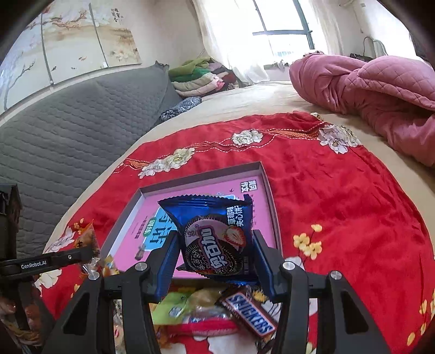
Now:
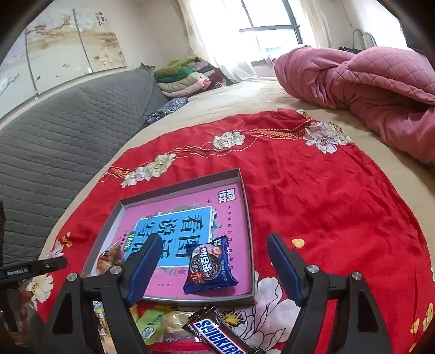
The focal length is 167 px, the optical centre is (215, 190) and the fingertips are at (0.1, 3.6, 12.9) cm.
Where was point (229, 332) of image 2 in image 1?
[259, 308]
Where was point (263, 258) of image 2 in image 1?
[286, 239]
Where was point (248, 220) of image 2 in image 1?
[271, 207]
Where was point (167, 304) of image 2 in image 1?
[193, 285]
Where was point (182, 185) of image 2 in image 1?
[203, 175]
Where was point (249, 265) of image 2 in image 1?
[274, 245]
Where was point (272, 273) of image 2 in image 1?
[296, 252]
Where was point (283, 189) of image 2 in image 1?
[301, 182]
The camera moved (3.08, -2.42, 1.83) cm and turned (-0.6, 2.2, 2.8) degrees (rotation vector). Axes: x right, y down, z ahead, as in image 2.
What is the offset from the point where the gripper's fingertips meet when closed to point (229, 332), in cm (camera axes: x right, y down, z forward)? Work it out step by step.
In image 1: (259, 308)
Lens distortion: too large to triangulate
Depth by eye ≈ 11.5 cm
Right of the camera ≈ 1.3 cm
Down from the camera ≈ 13.4 cm
From the fingertips = (right, down, depth) - fingertips = (1.3, 13.4, 11.5) - (0.1, 3.6, 12.9) = (1.2, 9.8, -1.4) cm
Is that point where the fingertips would close? no
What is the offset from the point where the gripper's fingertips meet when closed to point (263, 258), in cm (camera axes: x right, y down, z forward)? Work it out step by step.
In image 1: (286, 239)
Lens distortion: small
Without the rotation = (286, 239) rotated by (0.6, -2.2, -2.8) degrees = (281, 233)
Disparity in y = 233 - 258 = -25 px
Pixels from centre = 233 - 190 = 43 px
Depth = (focal length × move down - pixels from centre × move ahead) / disparity = (167 × (-2.42) - 43 × 1.83) / (-25) = (-404.14 - 78.69) / (-25) = -482.83 / (-25) = 19.3 cm
Right of the camera ≈ 6.0 cm
Down from the camera ≈ 8.5 cm
From the fingertips = (right, down, depth) - fingertips = (6.0, 8.5, 19.3) - (0.1, 3.6, 12.9) = (5.9, 4.9, 6.4) cm
Is that point where the fingertips would close? no
